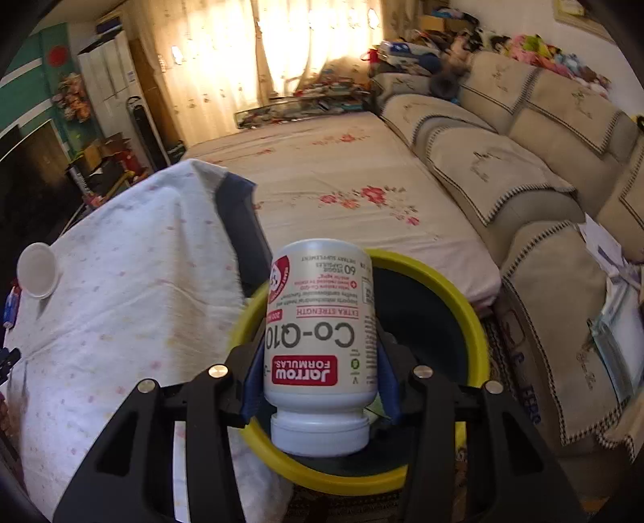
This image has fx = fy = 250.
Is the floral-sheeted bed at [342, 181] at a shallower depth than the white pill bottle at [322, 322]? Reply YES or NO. NO
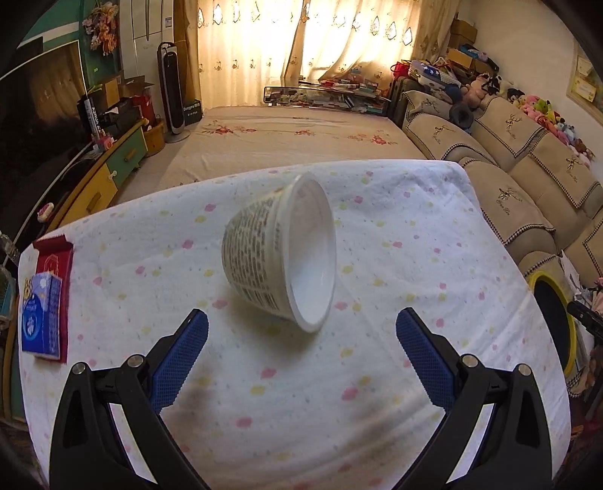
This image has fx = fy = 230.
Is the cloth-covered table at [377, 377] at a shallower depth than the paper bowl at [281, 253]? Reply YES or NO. NO
